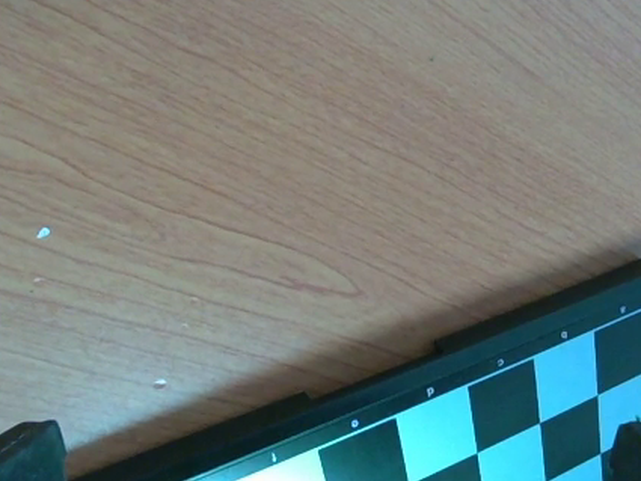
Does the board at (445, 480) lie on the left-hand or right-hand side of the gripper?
For the board at (445, 480), it's right.

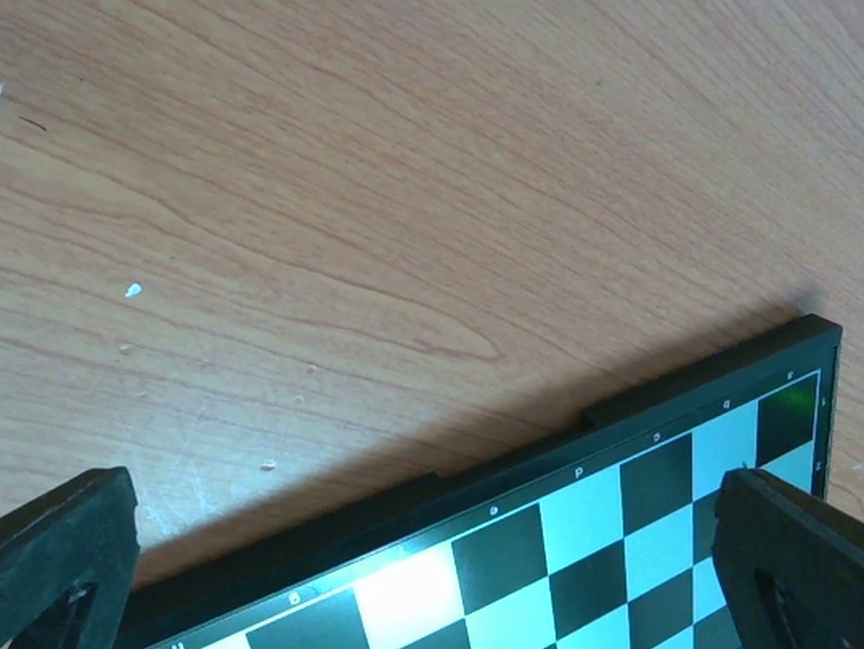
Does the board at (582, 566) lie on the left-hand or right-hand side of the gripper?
For the board at (582, 566), it's right.

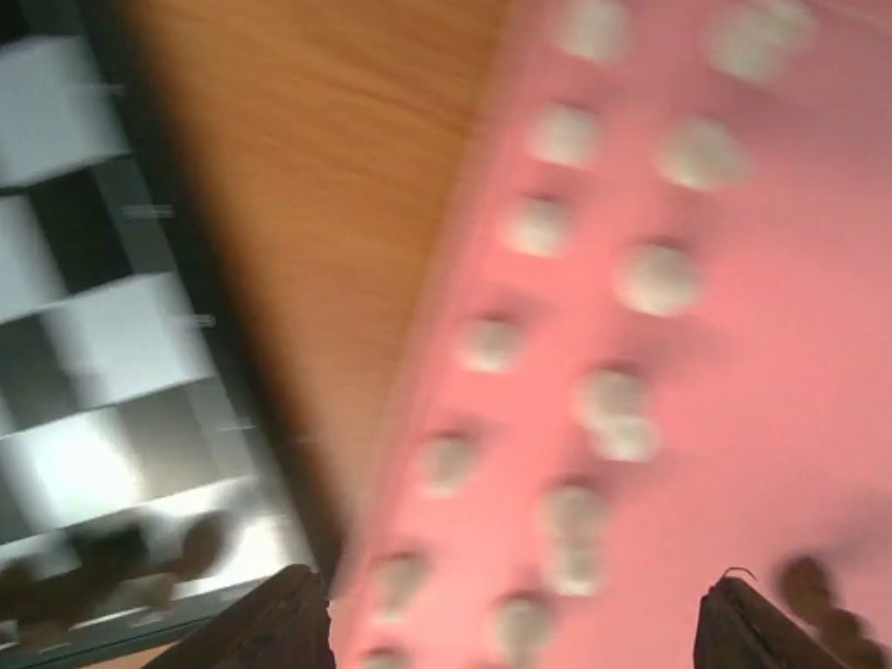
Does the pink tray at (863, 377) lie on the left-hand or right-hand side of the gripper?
For the pink tray at (863, 377), it's right.

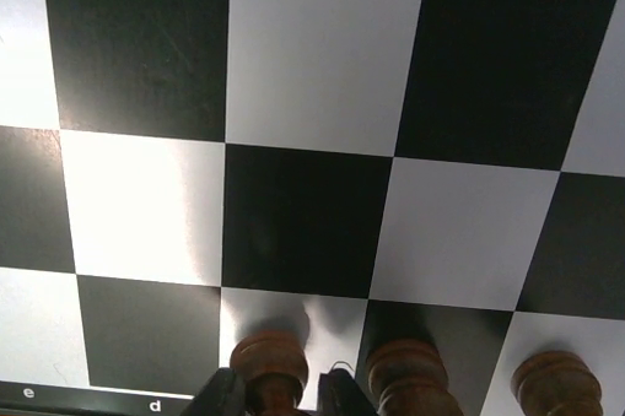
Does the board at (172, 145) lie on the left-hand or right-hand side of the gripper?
For the board at (172, 145), it's left.

